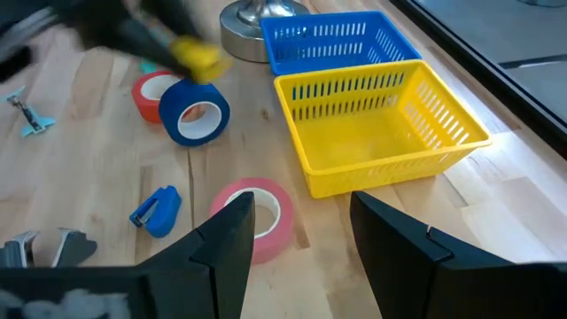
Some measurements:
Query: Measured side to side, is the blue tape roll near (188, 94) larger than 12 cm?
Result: nope
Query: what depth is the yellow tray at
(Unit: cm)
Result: 30.3 cm
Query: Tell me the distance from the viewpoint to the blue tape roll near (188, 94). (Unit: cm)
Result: 24.6 cm
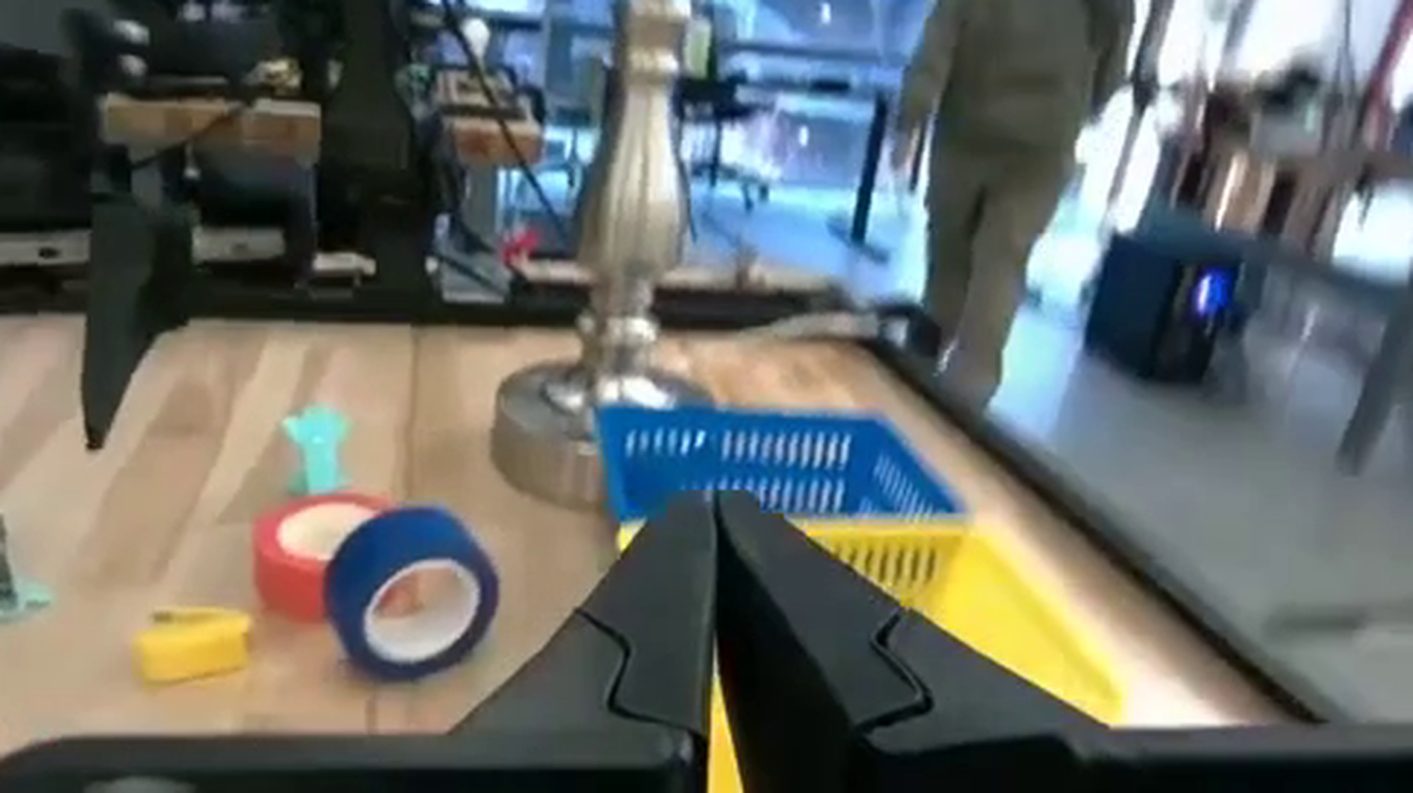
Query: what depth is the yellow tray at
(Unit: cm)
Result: 39.1 cm
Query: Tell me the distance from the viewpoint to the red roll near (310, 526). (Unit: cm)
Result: 40.9 cm
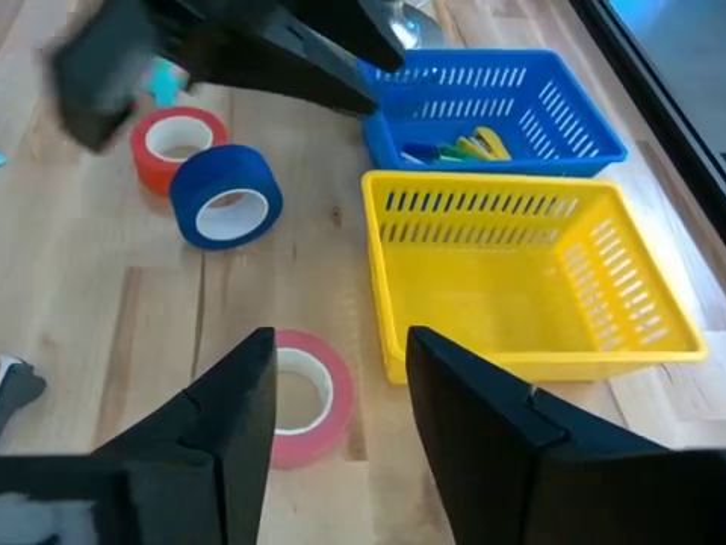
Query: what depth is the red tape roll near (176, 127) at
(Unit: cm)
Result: 32.8 cm
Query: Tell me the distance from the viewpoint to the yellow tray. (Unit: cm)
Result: 31.5 cm
